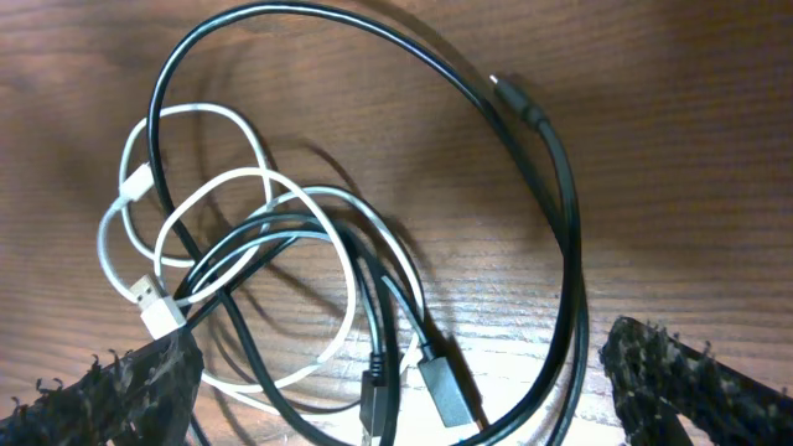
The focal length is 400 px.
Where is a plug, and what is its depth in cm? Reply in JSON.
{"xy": [161, 314], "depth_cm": 17.8}
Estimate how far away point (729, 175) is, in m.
0.130
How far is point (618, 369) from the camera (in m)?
0.084
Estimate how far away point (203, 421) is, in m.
0.201
